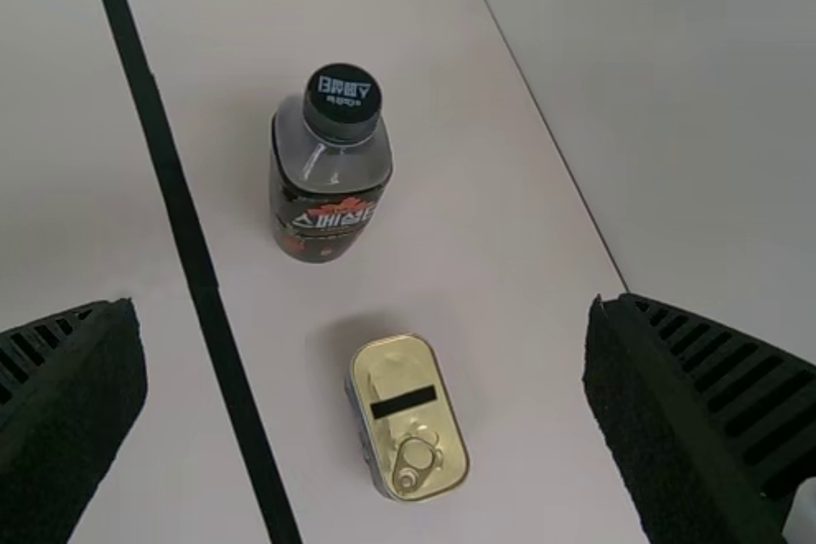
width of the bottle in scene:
7 centimetres
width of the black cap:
4 centimetres
